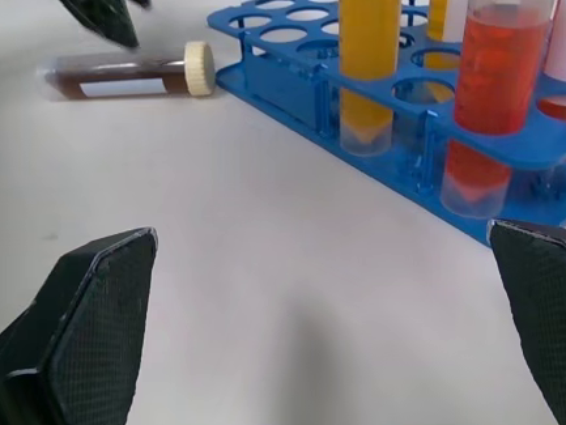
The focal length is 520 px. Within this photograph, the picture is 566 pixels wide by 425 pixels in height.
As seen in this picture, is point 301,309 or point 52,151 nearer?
point 301,309

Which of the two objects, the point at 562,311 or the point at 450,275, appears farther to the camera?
the point at 450,275

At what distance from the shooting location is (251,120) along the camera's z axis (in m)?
0.311

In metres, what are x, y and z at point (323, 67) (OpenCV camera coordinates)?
(0.020, -0.072, 0.258)

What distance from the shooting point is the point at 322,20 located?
0.307 m

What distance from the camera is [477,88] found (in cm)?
19.3

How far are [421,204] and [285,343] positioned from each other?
0.098m

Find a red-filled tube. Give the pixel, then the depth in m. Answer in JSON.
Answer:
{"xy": [498, 66], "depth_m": 0.184}

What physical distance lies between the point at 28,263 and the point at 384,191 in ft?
0.539

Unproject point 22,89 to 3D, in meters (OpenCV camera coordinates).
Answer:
(-0.186, -0.088, 0.369)

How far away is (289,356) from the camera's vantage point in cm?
17.2

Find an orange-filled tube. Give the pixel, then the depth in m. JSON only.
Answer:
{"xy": [371, 33], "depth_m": 0.231}

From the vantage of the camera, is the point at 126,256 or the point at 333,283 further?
the point at 333,283

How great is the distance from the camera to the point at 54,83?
337 millimetres

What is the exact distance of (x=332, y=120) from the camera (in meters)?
0.285

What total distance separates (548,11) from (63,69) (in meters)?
0.280

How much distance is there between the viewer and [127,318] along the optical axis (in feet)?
0.277

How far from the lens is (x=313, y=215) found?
235 millimetres

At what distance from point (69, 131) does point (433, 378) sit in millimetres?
256
